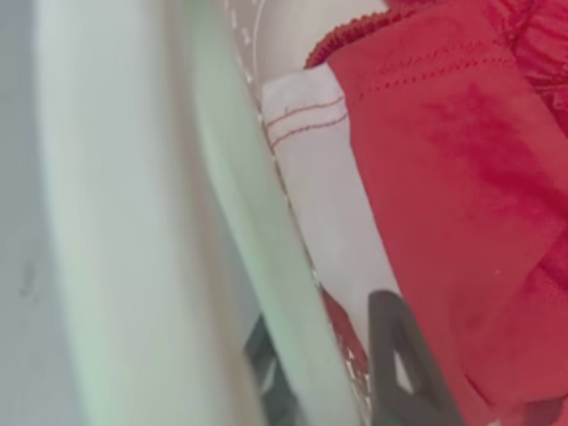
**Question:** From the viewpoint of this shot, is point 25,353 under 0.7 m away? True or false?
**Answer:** True

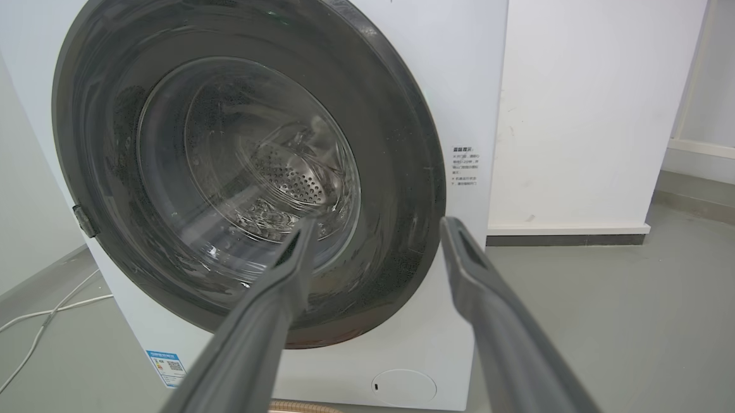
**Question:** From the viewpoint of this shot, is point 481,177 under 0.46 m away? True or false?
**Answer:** True

